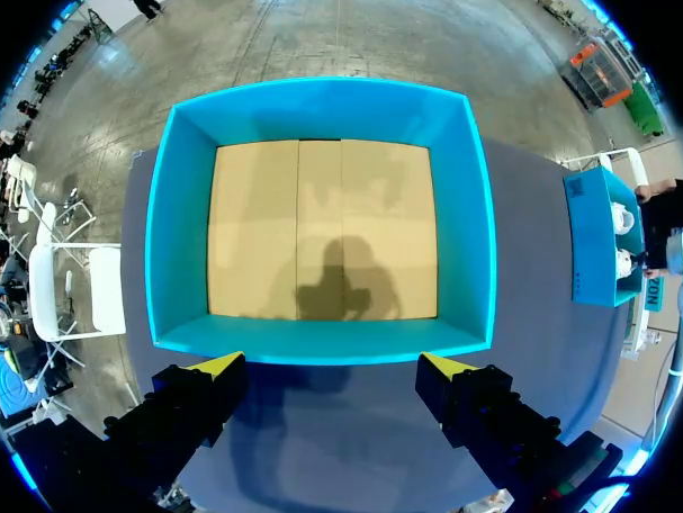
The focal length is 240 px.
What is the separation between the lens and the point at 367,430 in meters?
0.33

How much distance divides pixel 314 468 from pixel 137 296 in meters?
0.48

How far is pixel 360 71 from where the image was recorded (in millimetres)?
1117

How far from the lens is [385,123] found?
0.29 metres

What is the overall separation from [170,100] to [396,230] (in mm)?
1776

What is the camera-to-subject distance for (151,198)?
0.657 ft

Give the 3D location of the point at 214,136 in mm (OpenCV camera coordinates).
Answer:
(-198, -192, 302)

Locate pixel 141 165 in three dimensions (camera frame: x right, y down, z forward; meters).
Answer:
(-0.411, -0.195, 0.334)

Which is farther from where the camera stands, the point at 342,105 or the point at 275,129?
the point at 275,129

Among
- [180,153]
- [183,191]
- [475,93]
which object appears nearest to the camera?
[180,153]

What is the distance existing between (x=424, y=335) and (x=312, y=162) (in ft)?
0.94

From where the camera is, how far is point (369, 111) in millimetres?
272

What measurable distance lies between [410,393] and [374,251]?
24.4 cm

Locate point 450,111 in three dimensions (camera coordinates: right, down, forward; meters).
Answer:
(0.143, -0.190, 0.245)

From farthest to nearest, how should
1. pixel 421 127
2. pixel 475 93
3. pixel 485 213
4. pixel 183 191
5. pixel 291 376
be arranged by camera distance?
pixel 475 93 → pixel 291 376 → pixel 421 127 → pixel 183 191 → pixel 485 213

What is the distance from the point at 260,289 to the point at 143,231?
0.892 feet

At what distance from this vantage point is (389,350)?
0.701 ft

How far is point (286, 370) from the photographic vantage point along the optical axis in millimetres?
333

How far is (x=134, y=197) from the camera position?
33.2 cm

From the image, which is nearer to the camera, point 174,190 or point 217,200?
point 174,190

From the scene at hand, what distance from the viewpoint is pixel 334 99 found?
24.8 cm

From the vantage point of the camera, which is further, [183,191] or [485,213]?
[183,191]

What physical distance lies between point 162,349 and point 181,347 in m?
0.22
